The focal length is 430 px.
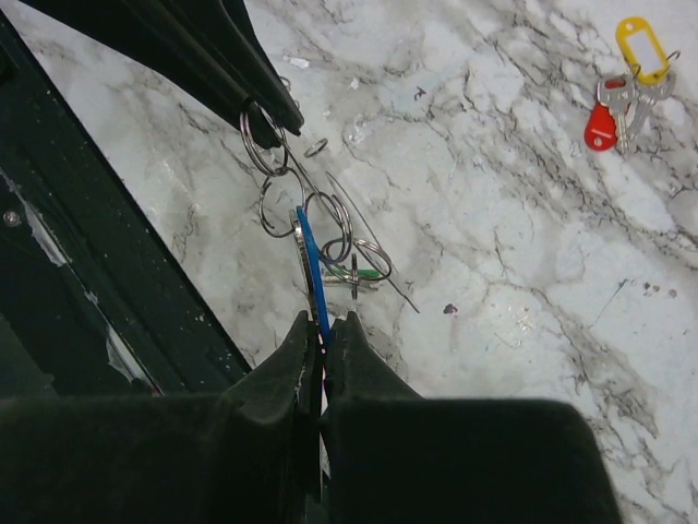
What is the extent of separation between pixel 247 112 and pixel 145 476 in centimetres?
10.3

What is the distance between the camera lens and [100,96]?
305 millimetres

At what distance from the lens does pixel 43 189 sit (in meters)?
0.307

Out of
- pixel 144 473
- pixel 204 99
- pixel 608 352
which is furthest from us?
pixel 608 352

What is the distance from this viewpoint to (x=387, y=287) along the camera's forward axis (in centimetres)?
30.1

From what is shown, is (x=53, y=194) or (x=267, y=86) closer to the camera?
(x=267, y=86)

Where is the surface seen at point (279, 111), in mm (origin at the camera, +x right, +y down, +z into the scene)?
(-21, -43, 121)

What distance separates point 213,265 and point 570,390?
0.268 m

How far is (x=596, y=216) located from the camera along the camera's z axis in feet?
0.967

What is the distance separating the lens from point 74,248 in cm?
30.8

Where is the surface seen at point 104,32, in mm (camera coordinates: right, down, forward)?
(-51, -48, 87)

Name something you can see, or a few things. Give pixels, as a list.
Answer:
- blue tag (311, 257)
- keyring (286, 207)

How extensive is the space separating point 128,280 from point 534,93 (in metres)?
0.317

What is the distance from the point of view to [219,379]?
307mm

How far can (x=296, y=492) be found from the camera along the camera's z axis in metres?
0.066

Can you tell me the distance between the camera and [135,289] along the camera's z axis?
0.307m

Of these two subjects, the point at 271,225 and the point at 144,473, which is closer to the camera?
the point at 144,473

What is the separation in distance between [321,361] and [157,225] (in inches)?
9.90
